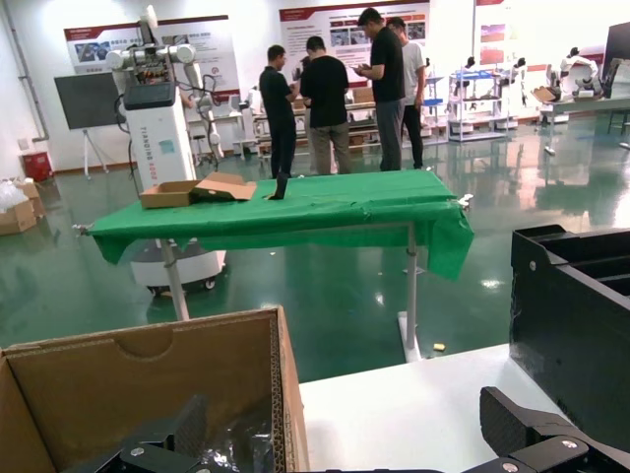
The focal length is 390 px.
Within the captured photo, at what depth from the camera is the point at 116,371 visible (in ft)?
1.089

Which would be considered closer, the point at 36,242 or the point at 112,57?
the point at 112,57

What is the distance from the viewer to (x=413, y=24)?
268.90 inches

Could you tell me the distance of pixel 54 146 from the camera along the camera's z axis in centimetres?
660.5

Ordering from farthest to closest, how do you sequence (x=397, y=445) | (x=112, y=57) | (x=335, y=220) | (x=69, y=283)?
(x=69, y=283) > (x=112, y=57) > (x=335, y=220) > (x=397, y=445)

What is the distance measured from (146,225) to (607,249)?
117.6cm

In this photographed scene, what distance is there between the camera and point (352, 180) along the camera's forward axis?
4.885ft

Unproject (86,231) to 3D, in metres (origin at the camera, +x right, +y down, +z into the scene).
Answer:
(-0.731, -0.012, 1.234)

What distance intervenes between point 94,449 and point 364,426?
0.263m

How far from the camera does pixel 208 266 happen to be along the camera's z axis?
2.239 meters

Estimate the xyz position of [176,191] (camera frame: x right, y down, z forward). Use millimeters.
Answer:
(-558, -176, 1577)

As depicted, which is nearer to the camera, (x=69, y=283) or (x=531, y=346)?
(x=531, y=346)

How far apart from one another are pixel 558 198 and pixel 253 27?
5.664 metres

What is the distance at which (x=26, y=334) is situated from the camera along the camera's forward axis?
208.6 cm

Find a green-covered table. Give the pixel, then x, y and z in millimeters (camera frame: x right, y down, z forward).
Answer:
(276, 212), at (-115, -69, 1203)

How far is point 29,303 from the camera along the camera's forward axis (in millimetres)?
2444

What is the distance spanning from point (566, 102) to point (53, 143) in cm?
778.3

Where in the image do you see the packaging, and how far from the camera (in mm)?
(228, 440), 342 mm

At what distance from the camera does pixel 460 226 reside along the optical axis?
109.8cm
